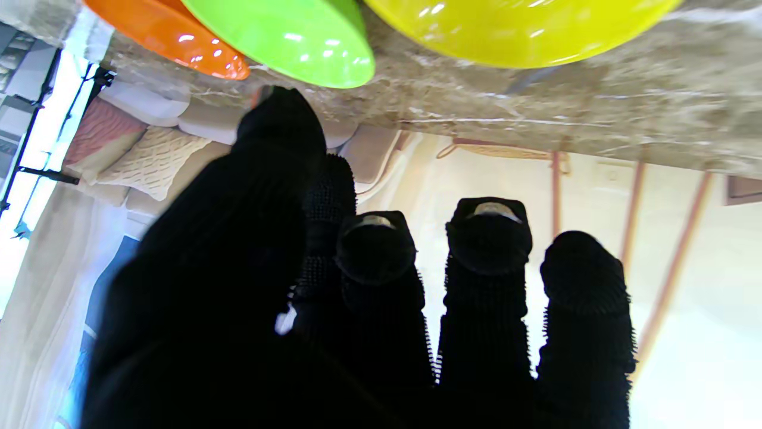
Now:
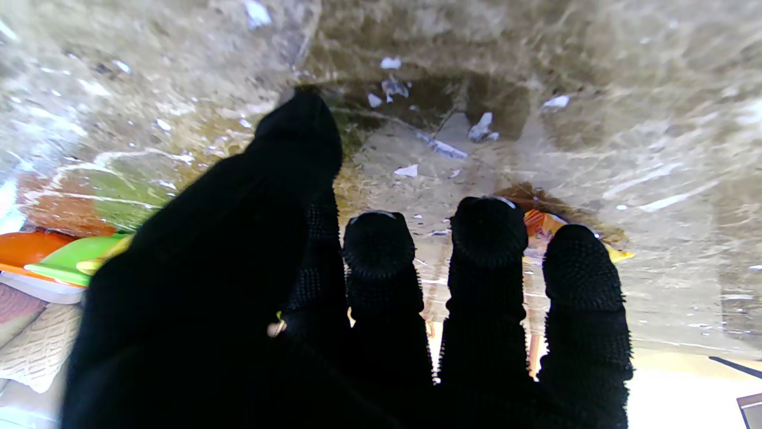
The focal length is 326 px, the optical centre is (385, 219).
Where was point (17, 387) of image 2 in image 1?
[138, 194]
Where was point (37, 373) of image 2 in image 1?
[153, 184]
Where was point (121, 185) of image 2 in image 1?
out of view
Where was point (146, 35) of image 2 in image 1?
out of view
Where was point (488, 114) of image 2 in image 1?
moved
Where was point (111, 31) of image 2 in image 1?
out of view
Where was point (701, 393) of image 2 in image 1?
out of view
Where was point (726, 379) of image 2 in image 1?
out of view
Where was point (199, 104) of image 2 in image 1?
out of view
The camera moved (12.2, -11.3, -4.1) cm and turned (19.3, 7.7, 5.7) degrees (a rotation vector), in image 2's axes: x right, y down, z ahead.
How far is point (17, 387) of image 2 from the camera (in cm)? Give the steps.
Same point in image 1: (138, 194)
Lens distortion: too large to triangulate
Depth ≈ 65.5 cm
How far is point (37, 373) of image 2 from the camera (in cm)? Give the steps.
Same point in image 1: (153, 184)
Lens distortion: too large to triangulate
Depth ≈ 66.6 cm
